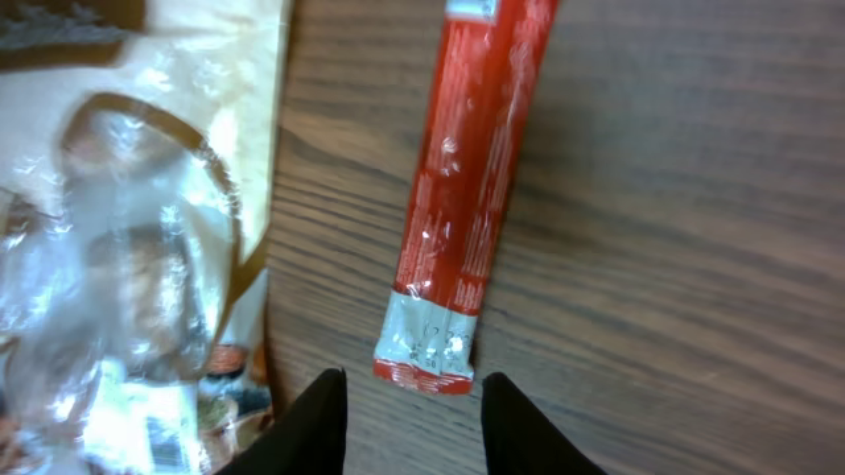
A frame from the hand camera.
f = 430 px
> If the arm adds an item to the left end of the row formed by the barcode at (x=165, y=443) and the red stick packet at (x=497, y=28), which one does it go next to, the red stick packet at (x=497, y=28) or the barcode?
The barcode.
> If the gripper ignored the item closer to the image's bottom edge, which of the red stick packet at (x=497, y=28) or the barcode would it pick?
The red stick packet.
> Rotate the picture so its right edge becomes the top. Is the barcode now below or above the red stick packet at (x=497, y=28)?
Below.
